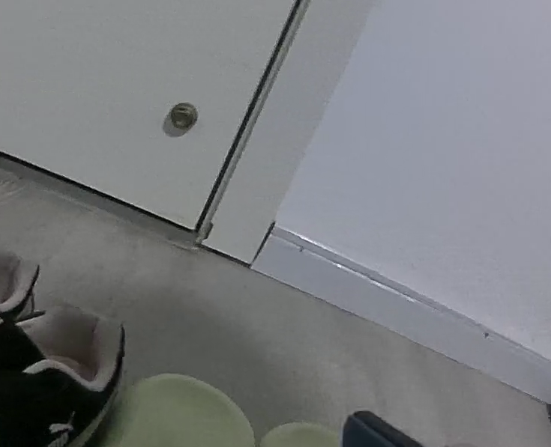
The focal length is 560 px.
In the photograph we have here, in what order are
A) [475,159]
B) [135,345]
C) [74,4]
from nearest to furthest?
[135,345], [74,4], [475,159]

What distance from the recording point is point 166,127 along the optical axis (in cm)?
60.3

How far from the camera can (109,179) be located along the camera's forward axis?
622 millimetres

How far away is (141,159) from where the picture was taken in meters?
0.615

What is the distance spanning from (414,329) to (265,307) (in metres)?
0.217

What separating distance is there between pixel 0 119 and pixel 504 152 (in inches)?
23.45

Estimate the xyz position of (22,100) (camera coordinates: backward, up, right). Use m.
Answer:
(-0.584, 0.147, -0.284)

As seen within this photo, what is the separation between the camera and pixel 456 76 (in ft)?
1.968

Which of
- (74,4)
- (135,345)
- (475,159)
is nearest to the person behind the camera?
(135,345)

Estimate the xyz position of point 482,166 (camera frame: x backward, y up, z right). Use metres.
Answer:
(-0.633, 0.070, 0.249)

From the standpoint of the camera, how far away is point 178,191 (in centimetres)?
62.9

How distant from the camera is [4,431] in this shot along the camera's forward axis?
7.81 inches

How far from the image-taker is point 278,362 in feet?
1.666

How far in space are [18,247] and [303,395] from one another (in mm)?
290

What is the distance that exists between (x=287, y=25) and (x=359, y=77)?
3.80 inches

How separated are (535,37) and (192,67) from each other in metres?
0.403

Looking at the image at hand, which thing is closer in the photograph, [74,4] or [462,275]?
[74,4]

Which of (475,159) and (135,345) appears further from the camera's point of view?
(475,159)

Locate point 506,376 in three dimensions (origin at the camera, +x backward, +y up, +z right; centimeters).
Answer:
(-71.4, -20.2, 33.1)

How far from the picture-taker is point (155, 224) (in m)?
0.637

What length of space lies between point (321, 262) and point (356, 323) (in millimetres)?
86

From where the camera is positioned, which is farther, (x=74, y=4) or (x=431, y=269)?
(x=431, y=269)

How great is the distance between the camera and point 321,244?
0.663m
